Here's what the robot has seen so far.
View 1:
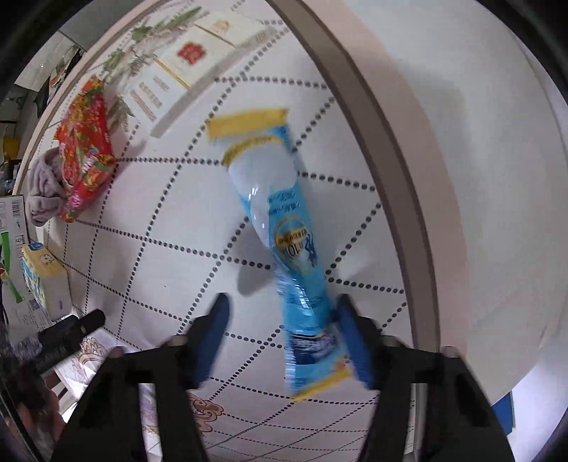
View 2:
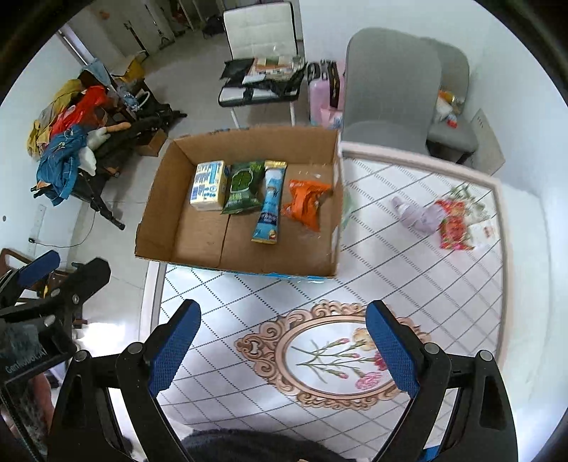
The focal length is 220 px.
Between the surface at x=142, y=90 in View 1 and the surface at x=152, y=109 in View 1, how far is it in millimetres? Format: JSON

{"value_mm": 34}

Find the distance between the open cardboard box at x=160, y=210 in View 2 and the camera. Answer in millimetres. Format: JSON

{"value_mm": 384}

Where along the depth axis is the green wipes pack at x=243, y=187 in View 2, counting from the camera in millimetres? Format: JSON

{"value_mm": 394}

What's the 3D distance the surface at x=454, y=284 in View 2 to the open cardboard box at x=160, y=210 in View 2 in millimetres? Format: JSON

{"value_mm": 617}

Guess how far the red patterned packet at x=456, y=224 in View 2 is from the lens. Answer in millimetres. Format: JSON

{"value_mm": 343}

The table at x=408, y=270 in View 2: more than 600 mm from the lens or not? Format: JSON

{"value": false}

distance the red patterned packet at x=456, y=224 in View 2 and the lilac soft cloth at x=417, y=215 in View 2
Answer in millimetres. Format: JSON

{"value_mm": 106}

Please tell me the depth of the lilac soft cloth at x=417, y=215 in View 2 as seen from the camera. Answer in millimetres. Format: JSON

{"value_mm": 352}

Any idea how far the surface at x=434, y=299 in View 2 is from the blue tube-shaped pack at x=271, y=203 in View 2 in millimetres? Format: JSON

{"value_mm": 371}

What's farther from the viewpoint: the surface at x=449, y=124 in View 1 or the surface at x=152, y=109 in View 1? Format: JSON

{"value": "surface at x=152, y=109 in View 1"}

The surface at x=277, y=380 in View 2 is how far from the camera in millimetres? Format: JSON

{"value_mm": 346}

